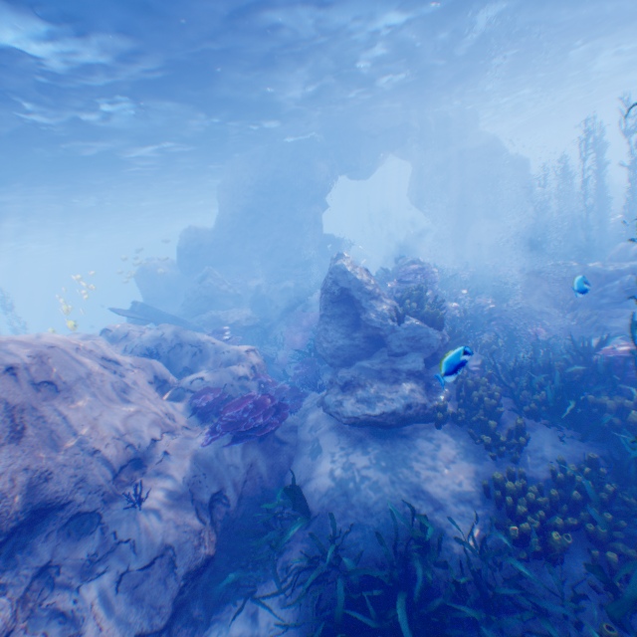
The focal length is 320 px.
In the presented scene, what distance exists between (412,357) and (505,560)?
4647 mm

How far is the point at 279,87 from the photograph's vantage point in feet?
50.8

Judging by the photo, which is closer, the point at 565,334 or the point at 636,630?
the point at 636,630

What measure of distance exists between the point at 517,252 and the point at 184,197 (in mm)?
33360

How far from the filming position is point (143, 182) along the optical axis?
84.8 ft

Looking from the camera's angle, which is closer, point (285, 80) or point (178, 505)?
point (178, 505)

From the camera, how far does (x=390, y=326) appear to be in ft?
31.2

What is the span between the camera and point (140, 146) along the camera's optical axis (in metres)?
18.5

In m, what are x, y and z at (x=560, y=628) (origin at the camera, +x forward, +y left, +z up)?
(4.29, -3.27, -4.18)

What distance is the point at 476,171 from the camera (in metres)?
27.0

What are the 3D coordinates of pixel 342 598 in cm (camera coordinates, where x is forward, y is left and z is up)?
(461, -35, -405)

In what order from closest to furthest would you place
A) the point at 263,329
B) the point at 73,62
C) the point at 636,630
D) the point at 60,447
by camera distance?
1. the point at 636,630
2. the point at 60,447
3. the point at 73,62
4. the point at 263,329

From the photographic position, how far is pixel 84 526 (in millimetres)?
5762

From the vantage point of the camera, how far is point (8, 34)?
8.67 metres

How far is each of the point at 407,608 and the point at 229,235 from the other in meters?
25.1

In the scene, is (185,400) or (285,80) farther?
(285,80)

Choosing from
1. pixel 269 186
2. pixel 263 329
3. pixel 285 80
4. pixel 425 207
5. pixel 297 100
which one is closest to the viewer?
pixel 285 80

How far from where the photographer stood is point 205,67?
12391 mm

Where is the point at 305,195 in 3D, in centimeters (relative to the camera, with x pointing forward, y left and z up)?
(2589, 109, 999)

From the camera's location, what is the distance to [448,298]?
15.5 meters

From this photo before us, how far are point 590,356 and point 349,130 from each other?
72.0 feet

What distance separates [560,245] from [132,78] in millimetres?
26671
